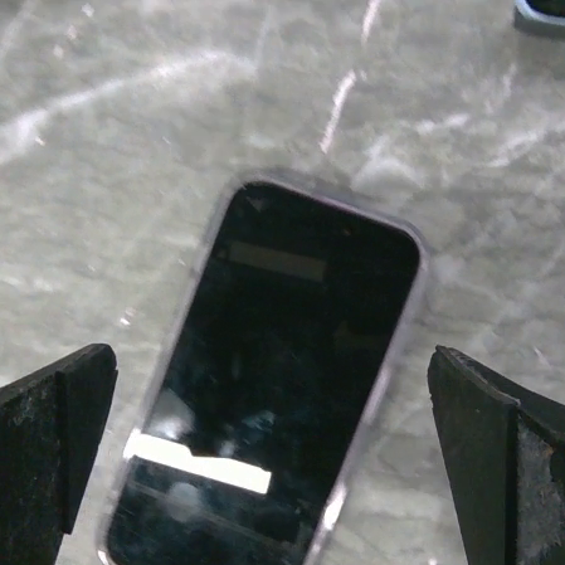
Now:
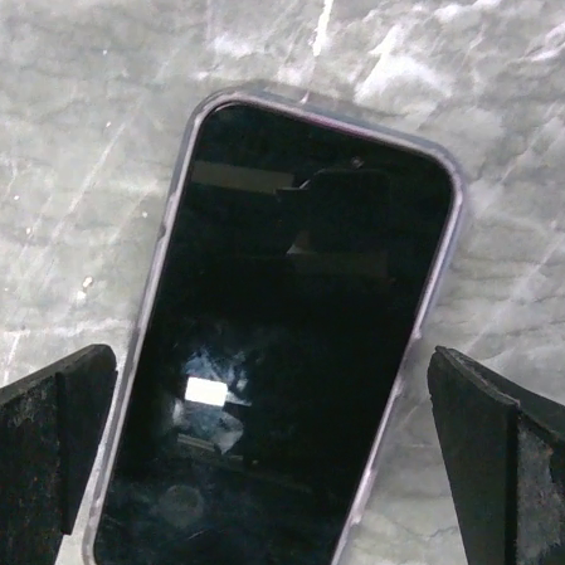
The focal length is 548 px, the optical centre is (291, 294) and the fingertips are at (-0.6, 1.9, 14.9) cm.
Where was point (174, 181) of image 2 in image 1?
[206, 238]
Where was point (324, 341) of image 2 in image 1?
[311, 369]
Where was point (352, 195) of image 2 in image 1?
[342, 257]
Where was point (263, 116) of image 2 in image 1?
[279, 194]
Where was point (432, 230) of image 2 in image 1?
[402, 287]
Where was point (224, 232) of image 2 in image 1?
[241, 278]
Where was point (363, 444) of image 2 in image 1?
[336, 461]
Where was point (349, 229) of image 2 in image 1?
[337, 282]
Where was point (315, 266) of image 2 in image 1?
[309, 307]
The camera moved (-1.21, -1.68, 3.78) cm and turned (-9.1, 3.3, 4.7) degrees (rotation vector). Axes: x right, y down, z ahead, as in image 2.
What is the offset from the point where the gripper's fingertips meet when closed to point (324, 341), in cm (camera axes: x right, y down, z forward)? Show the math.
Same point in image 1: (311, 369)
Lens distortion: small
Corrected for the turn = (311, 369) rotated by (9.1, -3.3, -4.7) degrees = (282, 281)
Disparity in y = 281 - 341 = -60 px
Pixels from centre = 281 - 294 = -13 px
Depth = (focal length × move down - pixels from centre × move ahead) / disparity = (548 × (-1.68) - (-13) × 3.78) / (-60) = (-920.64 - (-49.14)) / (-60) = -871.5 / (-60) = 14.5 cm
Right of the camera = (x - centre x) × depth / focal length = (324 - 291) × 14.5 / 548 = 0.9 cm
Down from the camera = (y - centre y) × depth / focal length = (341 - 294) × 14.5 / 548 = 1.2 cm
Offset = (right, down, depth) - fingertips = (0.9, 1.2, 14.5) - (-0.6, 1.9, 14.9) = (1.5, -0.7, -0.4) cm
If I closed now, would that point be between the fingertips? yes
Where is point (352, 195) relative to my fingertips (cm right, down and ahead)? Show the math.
Same point in image 1: (342, 257)
Lens distortion: small
Corrected for the turn = (342, 257) rotated by (9.1, -3.3, -4.7) degrees = (304, 165)
Disparity in x = 304 - 352 = -48 px
Pixels from centre = 304 - 291 = 13 px
Depth = (focal length × move right - pixels from centre × move ahead) / disparity = (548 × (-1.21) - 13 × 3.78) / (-48) = (-663.08 - 49.14) / (-48) = -712.22 / (-48) = 14.8 cm
Right of the camera = (x - centre x) × depth / focal length = (352 - 291) × 14.8 / 548 = 1.6 cm
Down from the camera = (y - centre y) × depth / focal length = (195 - 294) × 14.8 / 548 = -2.7 cm
Offset = (right, down, depth) - fingertips = (1.6, -2.7, 14.8) - (-0.6, 1.9, 14.9) = (2.2, -4.6, -0.1) cm
If I closed now, would that point be between the fingertips? no
